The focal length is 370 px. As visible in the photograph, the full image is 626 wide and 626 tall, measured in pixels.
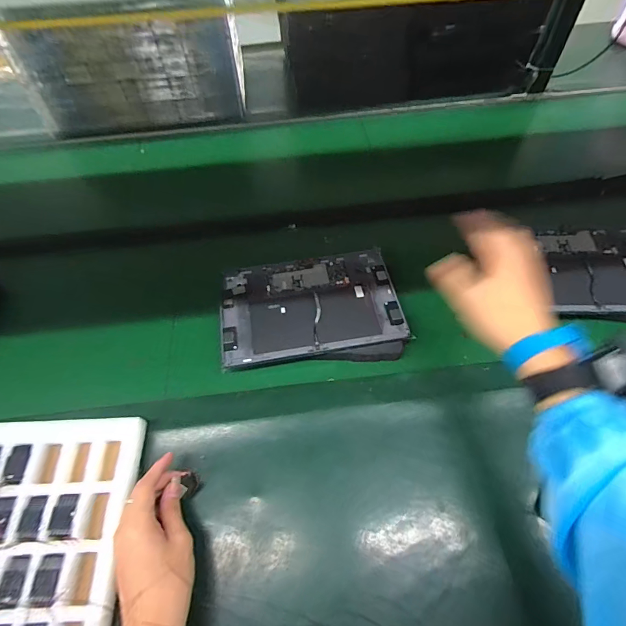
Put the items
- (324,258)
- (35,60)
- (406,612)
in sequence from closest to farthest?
(406,612) → (324,258) → (35,60)

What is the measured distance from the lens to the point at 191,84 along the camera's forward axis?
809 millimetres

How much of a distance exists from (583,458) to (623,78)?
111.4 centimetres

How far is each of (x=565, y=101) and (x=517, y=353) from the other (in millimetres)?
868

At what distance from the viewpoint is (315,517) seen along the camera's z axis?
1.355ft

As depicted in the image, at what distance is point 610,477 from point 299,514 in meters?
0.290

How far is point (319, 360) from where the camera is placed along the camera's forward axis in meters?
0.491

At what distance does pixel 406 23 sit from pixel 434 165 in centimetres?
34.2

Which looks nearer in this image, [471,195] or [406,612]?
[406,612]

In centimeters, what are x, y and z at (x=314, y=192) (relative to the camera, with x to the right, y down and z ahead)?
(0.4, -33.0, 102.6)

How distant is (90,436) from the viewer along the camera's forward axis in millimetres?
433

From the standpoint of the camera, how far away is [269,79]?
104.6 cm

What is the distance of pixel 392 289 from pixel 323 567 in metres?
0.352

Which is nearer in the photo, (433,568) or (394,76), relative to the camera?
(433,568)

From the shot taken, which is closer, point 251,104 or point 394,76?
point 394,76

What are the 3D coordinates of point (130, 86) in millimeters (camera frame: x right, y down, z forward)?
(-393, -487, 806)

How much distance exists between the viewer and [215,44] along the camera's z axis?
30.32 inches

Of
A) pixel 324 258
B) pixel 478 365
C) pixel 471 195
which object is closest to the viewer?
pixel 478 365

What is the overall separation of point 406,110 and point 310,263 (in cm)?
60.8

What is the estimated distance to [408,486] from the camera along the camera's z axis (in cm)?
42.2

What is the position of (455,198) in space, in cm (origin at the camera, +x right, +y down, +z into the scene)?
(26.7, -21.5, 70.2)

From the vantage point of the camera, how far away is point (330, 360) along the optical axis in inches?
19.35

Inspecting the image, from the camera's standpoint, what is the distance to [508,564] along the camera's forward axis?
377 millimetres
